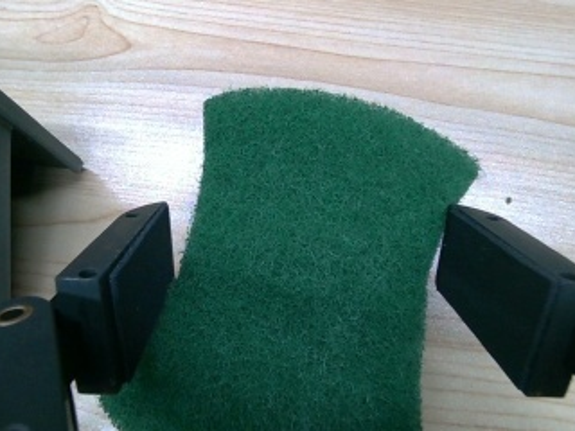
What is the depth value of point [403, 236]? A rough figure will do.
0.09 m
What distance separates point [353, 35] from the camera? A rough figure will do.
0.14 m
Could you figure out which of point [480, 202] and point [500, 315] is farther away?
point [480, 202]
